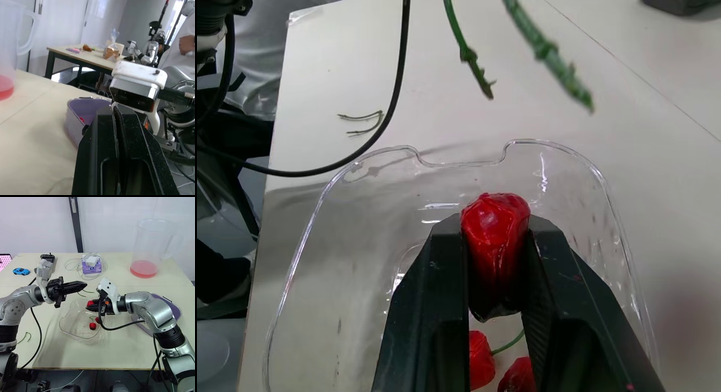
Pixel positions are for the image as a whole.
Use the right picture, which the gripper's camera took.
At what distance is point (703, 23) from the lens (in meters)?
0.373

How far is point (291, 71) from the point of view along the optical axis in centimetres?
43.6

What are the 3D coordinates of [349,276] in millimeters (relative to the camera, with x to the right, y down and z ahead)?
(-77, 58, 230)

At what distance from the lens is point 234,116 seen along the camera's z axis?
34.38 inches

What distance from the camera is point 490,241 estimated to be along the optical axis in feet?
0.235

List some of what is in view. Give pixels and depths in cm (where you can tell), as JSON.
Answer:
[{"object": "green forked stem", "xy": [470, 54]}, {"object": "single red cherry", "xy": [493, 230], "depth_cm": 7.3}]

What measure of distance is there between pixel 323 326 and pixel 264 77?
0.846 meters

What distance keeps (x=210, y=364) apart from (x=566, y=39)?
1.744 ft

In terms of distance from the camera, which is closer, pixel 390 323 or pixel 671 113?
pixel 390 323

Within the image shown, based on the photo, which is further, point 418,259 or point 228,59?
point 228,59

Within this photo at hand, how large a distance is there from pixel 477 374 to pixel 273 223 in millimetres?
216

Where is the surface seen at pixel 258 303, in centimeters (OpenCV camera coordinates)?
(-14.2, 7.7, 23.0)

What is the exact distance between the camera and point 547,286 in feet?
0.203

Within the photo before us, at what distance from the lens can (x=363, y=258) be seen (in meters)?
0.238

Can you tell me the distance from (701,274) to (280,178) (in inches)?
13.58

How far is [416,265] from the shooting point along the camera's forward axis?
0.069 meters

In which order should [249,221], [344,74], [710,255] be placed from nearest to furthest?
1. [710,255]
2. [344,74]
3. [249,221]

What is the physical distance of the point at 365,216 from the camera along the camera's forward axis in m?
0.261
